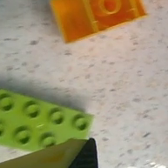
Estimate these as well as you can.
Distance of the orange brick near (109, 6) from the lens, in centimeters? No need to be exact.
22 centimeters.
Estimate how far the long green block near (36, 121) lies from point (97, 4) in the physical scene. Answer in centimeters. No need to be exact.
8 centimeters.
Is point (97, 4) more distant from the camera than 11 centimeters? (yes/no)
Yes.
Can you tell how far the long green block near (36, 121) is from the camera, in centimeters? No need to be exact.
23 centimeters.
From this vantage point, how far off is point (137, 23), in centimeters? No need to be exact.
26 centimeters.
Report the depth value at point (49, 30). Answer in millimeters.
247 millimeters.
